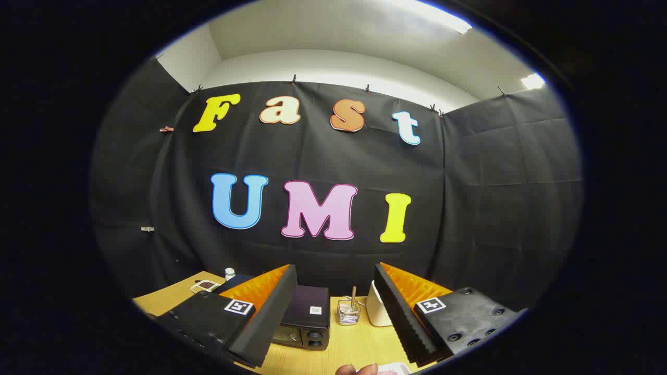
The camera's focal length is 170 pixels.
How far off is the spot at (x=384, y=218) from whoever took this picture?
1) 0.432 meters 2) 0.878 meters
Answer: 2) 0.878 meters
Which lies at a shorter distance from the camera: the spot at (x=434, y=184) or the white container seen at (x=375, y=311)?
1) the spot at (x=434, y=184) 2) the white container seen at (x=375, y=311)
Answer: 2) the white container seen at (x=375, y=311)
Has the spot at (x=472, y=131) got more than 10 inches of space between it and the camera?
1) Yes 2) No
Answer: 1) Yes
